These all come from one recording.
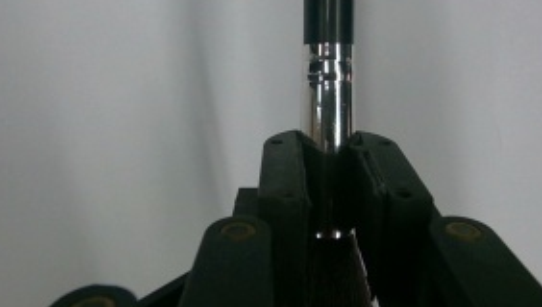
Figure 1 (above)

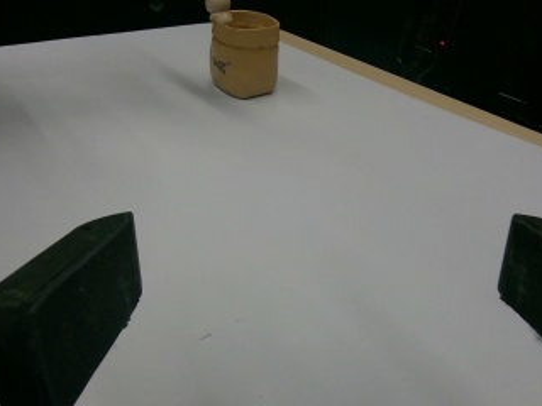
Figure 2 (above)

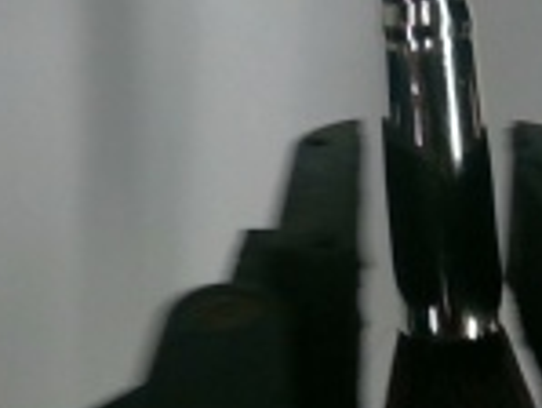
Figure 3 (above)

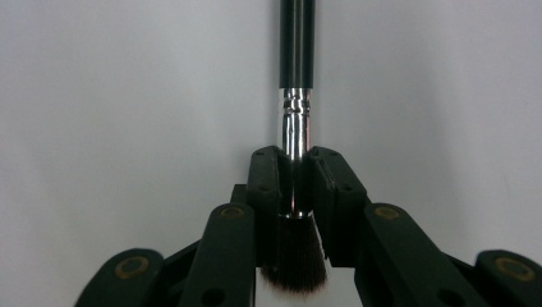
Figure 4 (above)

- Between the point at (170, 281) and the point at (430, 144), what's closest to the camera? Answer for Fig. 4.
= point at (170, 281)
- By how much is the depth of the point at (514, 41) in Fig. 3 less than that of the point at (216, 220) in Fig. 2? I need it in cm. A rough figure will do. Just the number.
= 8
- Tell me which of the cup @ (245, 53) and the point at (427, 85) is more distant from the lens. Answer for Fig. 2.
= point at (427, 85)
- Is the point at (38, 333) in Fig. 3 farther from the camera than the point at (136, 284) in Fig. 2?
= yes
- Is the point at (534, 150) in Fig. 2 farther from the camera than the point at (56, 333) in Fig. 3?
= yes
